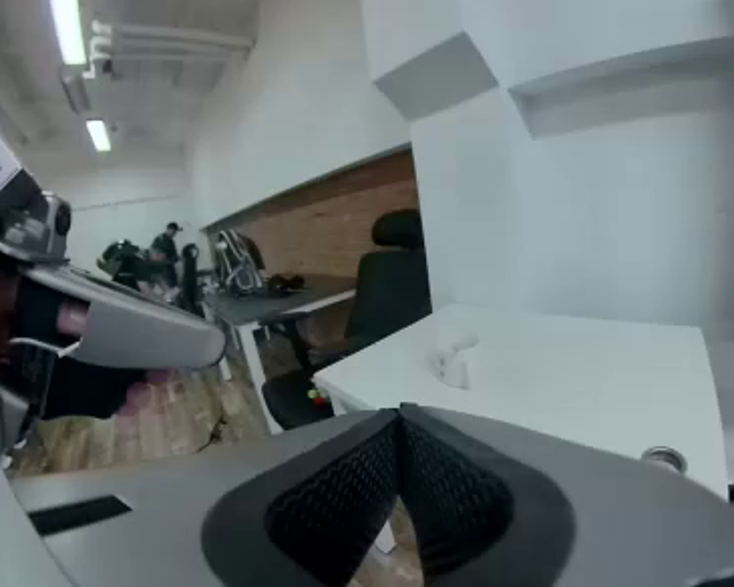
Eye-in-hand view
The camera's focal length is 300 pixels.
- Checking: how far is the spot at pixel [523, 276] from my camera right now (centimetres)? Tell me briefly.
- The spot at pixel [523, 276] sits 85.2 cm from the camera.
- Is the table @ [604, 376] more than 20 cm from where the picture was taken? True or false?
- True.
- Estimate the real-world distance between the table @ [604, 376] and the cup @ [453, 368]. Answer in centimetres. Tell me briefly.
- Going straight from the table @ [604, 376] to the cup @ [453, 368] covers 29.3 cm.
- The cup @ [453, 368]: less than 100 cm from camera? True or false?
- True.
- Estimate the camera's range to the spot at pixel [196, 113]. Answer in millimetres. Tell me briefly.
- The distance from the camera to the spot at pixel [196, 113] is 3855 mm.
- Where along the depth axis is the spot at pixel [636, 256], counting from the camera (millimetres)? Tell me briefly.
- The camera is separated from the spot at pixel [636, 256] by 705 mm.
